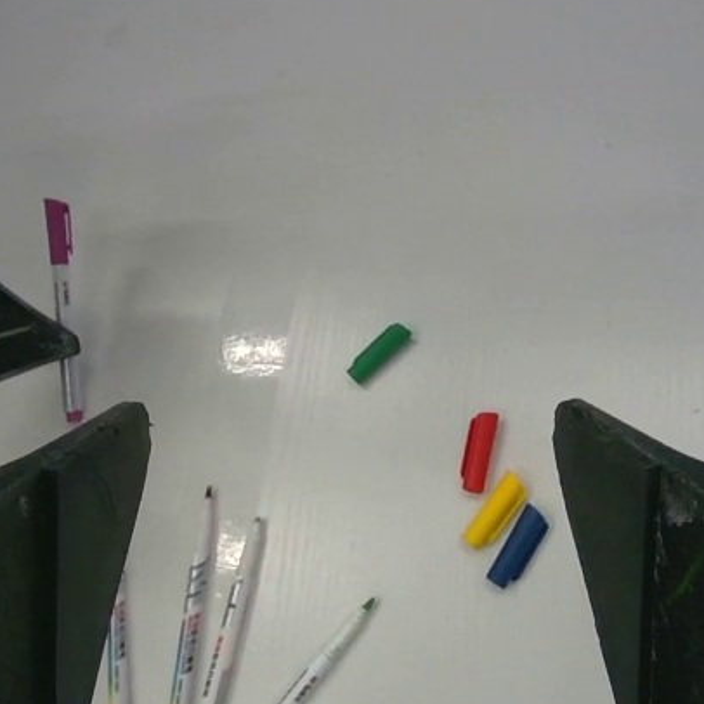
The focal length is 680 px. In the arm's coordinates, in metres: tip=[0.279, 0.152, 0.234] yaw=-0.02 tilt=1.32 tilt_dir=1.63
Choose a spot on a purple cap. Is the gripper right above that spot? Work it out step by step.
Purple cap: at (59, 231)
Going straight down, the gripper lands at: (482, 541)
Error right in the picture ≈ -0.247 m
Error up in the picture ≈ 0.196 m
Picture right, in the arm's axes = (cos(yaw), sin(yaw)) = (cos(-0.02), sin(-0.02)) = (1.000, -0.020)
Picture up, in the arm's axes = (-sin(yaw), cos(yaw)) = (0.020, 1.000)
Move = error right · picture right + error up · picture up = -0.247 · (1.000, -0.020) + 0.196 · (0.020, 1.000) = (-0.243, 0.201) m
New position = tip + move = (0.279, 0.152) + (-0.243, 0.201) = (0.036, 0.353) m
Distance to move = √((-0.243)² + 0.201²) = 0.315 m
Lined up (within 0.02 m)? 0.315 ≥ 0.02, so no
